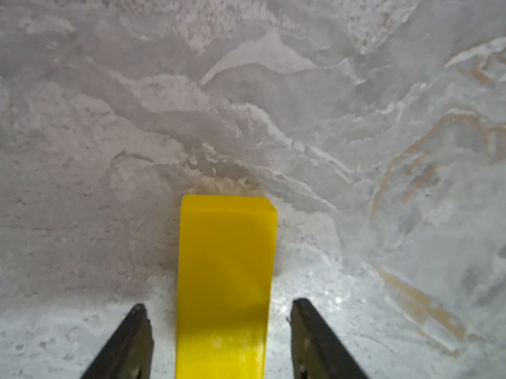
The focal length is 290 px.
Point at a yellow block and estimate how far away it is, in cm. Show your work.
Pixel: (207, 345)
Opposite edges: (178, 293), (269, 297)
Size in the image = sqrt((269 - 178)^2 + (297 - 293)^2) = 91 px
Real size ≈ 2.9 cm
Distance = focal length * real size / size in the image = 290 * 2.9 / 91 = 9.2 cm
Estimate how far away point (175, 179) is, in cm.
9.8
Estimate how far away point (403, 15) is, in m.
0.096
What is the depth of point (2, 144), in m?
0.092
